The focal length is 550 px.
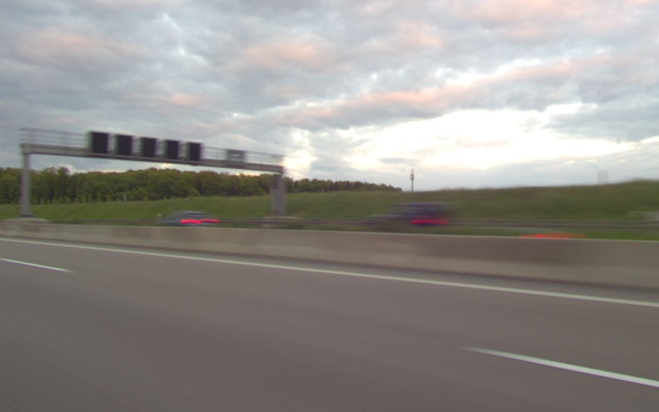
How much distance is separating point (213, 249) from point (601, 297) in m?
13.3

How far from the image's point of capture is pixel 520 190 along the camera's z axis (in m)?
37.7

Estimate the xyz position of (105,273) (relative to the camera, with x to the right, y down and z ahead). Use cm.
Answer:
(-533, 159, 1395)

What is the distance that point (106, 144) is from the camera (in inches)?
1623

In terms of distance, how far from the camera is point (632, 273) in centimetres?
877

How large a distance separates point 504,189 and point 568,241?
101 feet

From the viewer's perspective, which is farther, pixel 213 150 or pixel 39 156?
pixel 213 150

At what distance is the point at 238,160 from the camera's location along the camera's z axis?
160 ft

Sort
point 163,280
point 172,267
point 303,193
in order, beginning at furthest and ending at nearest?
1. point 303,193
2. point 172,267
3. point 163,280

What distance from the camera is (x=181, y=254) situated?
19344mm

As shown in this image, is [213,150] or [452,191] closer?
[452,191]

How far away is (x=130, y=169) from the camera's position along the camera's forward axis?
43.2m

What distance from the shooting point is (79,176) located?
4112 centimetres

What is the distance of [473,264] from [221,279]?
5346 millimetres

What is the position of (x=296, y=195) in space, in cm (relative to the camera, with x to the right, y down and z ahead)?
(-332, -107, 5872)

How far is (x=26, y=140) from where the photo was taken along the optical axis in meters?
38.7

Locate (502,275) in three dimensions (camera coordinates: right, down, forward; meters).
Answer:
(3.43, 1.34, 10.50)

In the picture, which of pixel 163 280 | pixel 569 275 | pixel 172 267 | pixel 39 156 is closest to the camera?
pixel 569 275

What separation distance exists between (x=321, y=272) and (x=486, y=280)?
13.2 feet

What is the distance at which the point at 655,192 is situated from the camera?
30.0m

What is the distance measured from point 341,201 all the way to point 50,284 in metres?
38.7

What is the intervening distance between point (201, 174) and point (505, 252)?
3820cm

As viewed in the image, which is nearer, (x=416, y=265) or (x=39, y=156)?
(x=416, y=265)
